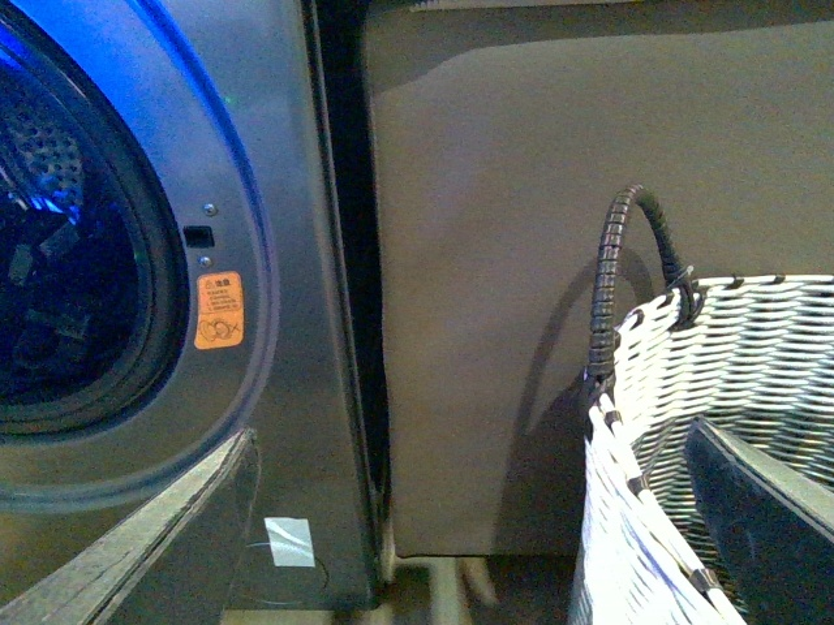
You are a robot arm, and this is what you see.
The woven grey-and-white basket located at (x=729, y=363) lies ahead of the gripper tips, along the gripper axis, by 24.8 cm.
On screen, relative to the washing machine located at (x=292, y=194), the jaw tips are lower.
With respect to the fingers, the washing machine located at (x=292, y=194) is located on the left.
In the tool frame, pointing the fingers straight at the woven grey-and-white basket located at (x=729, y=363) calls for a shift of 22.9 cm right and 15.7 cm down.
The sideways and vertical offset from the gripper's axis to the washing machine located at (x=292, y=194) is 8.7 cm left and 2.6 cm down.
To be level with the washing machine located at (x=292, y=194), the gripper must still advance 24.5 cm.
